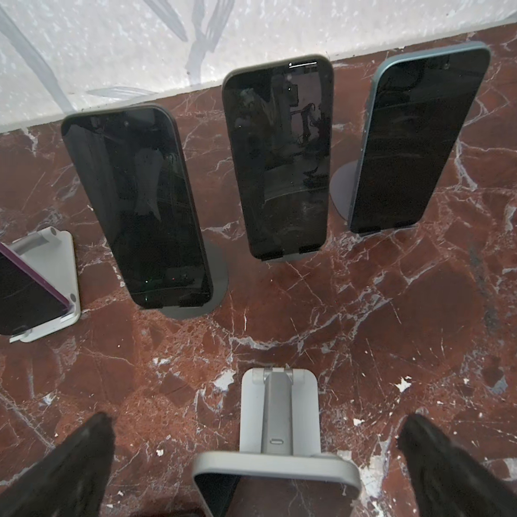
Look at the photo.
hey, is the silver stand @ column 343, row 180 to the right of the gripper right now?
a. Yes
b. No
a. Yes
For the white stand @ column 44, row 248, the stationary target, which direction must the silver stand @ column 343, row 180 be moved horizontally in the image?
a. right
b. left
b. left
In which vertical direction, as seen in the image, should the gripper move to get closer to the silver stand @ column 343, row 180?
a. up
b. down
a. up
